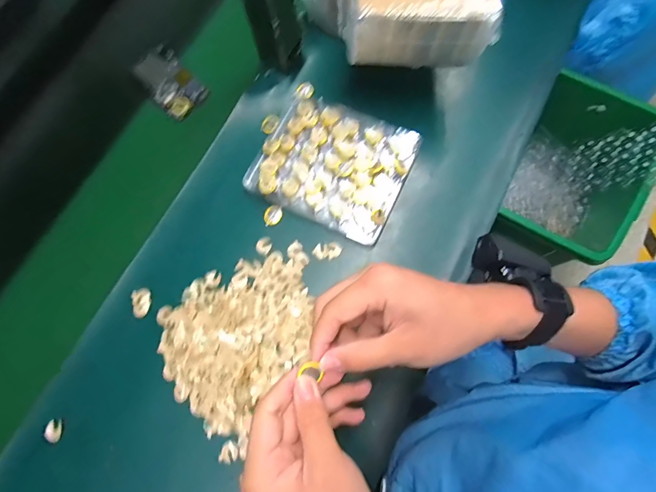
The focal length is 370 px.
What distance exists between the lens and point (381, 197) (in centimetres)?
43.4

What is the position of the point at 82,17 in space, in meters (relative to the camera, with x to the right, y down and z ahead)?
(-0.373, -0.347, 0.561)

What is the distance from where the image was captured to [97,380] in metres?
0.415

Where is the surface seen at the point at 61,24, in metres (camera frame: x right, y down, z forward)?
(-0.393, -0.326, 0.545)

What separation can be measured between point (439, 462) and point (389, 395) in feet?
0.423

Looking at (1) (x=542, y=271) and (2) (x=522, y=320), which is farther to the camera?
(1) (x=542, y=271)

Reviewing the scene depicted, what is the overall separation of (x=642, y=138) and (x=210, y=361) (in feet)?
2.536

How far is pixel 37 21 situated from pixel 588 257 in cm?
86.9

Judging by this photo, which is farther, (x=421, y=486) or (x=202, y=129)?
(x=202, y=129)

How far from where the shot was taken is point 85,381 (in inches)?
16.21

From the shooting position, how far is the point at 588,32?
67.2cm

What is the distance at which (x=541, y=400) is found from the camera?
0.331 m

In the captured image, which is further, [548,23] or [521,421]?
[548,23]

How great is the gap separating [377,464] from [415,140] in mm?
371

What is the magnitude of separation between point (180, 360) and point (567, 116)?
787 millimetres

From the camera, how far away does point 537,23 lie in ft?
1.654

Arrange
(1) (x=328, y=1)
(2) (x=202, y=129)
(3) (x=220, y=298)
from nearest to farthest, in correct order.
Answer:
(3) (x=220, y=298) < (1) (x=328, y=1) < (2) (x=202, y=129)

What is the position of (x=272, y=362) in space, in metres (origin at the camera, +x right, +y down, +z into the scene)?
(-0.060, 0.126, 0.400)

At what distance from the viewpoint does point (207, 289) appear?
1.403 feet

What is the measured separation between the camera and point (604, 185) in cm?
63.6

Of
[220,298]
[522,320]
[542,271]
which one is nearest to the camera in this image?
[522,320]

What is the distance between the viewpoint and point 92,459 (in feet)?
1.289

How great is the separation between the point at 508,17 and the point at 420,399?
1.719ft
